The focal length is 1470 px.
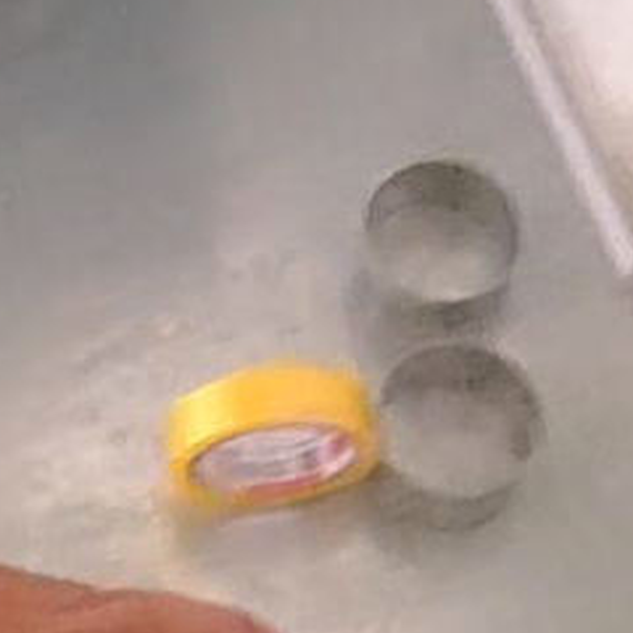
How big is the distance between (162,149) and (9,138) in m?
0.085

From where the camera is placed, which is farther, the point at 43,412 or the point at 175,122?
the point at 175,122

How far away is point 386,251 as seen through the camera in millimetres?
781

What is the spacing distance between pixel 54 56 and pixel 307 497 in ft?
1.020

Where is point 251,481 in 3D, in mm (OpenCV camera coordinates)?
(-32, 81, 719)

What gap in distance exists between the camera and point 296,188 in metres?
0.816

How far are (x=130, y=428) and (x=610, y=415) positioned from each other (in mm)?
243

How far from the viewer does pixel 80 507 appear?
0.714 m

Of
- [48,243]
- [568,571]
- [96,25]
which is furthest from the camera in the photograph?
[96,25]

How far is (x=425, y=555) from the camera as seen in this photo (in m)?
0.704

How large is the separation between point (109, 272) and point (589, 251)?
0.264m

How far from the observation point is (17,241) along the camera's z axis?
31.01 inches

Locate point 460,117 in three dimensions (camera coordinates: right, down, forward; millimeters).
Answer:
(82, -113, 838)

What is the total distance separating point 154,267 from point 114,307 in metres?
0.033

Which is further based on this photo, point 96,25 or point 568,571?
point 96,25

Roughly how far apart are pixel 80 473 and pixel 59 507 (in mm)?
21

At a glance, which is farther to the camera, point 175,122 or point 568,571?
point 175,122

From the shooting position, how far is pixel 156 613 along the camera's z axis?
47.9 centimetres

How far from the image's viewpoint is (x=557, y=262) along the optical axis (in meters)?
0.820

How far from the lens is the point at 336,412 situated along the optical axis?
2.125ft

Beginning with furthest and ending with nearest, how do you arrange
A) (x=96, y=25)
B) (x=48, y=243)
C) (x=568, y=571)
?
(x=96, y=25)
(x=48, y=243)
(x=568, y=571)

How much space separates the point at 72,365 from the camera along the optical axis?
0.751 metres

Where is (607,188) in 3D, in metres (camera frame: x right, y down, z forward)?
(0.162, -0.071, 0.820)
